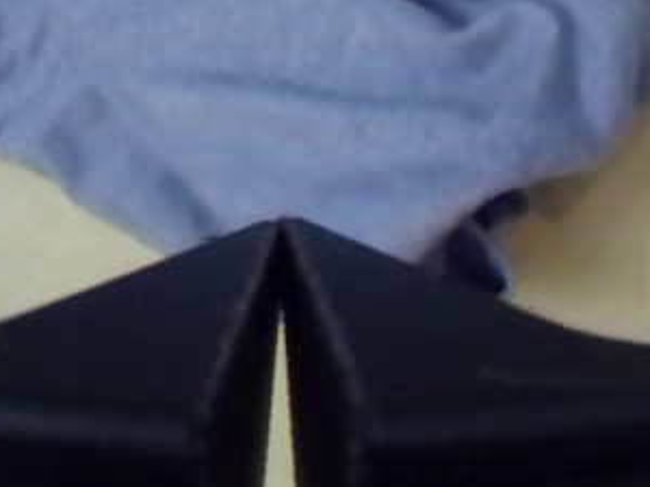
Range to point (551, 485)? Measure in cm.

4.5 centimetres

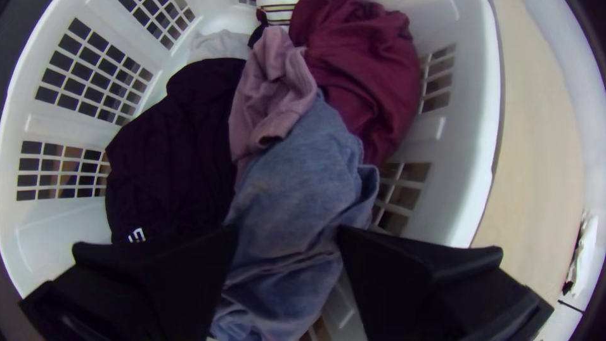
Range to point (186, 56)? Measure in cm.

29.8 centimetres

